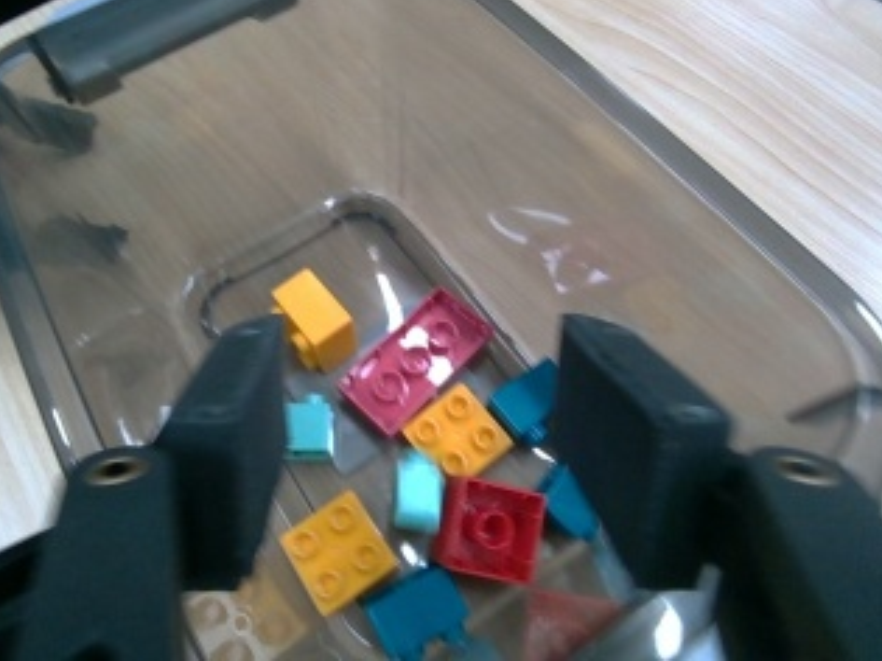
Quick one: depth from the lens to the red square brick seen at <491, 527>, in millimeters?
Its depth is about 216 mm.
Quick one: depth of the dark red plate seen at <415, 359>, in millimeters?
Its depth is about 254 mm.
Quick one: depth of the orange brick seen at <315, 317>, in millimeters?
Its depth is about 244 mm.
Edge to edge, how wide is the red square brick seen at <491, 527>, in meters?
Looks like 0.034 m.
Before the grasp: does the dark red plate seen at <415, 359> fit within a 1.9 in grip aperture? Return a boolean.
True
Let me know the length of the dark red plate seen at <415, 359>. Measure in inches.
Looks like 2.5 in.
